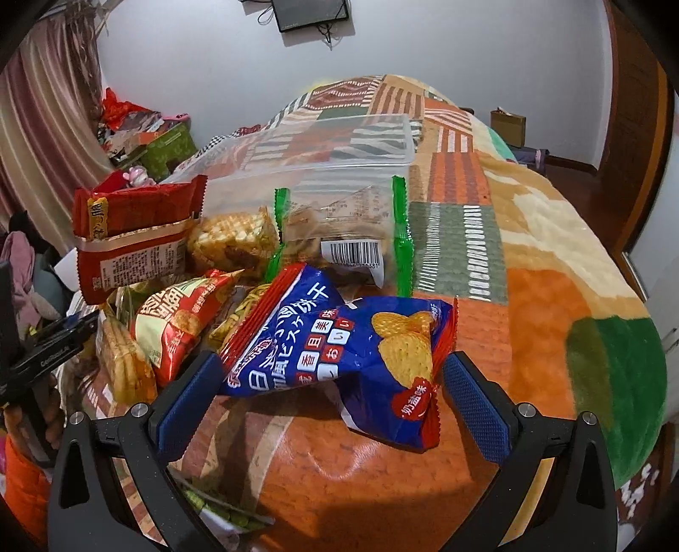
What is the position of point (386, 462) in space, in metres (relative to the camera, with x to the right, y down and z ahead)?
(0.023, 0.076, 0.090)

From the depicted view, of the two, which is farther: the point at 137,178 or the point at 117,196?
the point at 137,178

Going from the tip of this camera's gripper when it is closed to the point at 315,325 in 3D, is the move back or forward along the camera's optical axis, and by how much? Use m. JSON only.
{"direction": "back", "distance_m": 0.024}

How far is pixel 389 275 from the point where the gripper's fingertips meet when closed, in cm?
5.6

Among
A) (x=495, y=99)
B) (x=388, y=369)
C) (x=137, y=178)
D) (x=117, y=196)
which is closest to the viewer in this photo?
(x=388, y=369)

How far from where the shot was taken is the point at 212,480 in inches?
3.49

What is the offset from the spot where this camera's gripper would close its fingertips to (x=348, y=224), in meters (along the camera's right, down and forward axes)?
(0.009, -0.070, 0.023)

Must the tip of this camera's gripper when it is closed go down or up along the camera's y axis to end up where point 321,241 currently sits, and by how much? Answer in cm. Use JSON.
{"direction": "up", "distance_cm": 6.1}

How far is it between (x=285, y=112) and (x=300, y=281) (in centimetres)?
67.2

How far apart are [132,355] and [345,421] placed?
115 millimetres

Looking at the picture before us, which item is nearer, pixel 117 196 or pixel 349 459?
pixel 349 459

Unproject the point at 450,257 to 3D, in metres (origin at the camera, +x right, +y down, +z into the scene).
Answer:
(0.086, -0.018, 0.176)

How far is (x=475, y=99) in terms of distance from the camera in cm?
112.9

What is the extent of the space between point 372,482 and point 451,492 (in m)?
0.035

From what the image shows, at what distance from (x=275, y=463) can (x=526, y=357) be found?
0.475 ft

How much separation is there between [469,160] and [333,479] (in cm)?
36.9

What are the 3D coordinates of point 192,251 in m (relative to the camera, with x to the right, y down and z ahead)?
(-0.113, -0.024, 0.191)

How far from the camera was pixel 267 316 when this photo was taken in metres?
0.114

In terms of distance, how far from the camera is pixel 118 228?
0.417 ft

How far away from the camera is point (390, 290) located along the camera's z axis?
155 millimetres

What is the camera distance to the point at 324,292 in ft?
0.406

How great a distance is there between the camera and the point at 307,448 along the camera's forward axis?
0.317 ft

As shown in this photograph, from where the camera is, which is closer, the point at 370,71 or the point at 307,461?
the point at 307,461

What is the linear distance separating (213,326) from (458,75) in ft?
5.663

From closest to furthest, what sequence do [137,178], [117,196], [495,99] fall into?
[117,196], [137,178], [495,99]

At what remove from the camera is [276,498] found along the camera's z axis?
0.083 meters

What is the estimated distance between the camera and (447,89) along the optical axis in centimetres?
113.3
